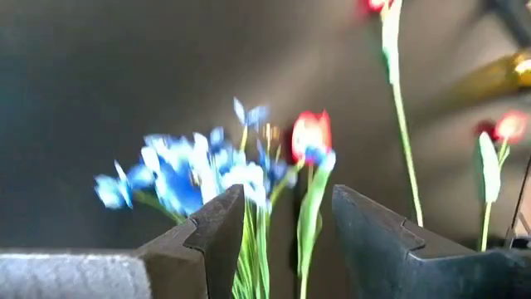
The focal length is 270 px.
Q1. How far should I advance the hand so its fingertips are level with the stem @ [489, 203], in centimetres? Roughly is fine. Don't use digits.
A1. twenty-six centimetres

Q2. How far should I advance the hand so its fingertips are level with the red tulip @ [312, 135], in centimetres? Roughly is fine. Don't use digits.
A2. fourteen centimetres

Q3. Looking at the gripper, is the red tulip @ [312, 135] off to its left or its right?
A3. right

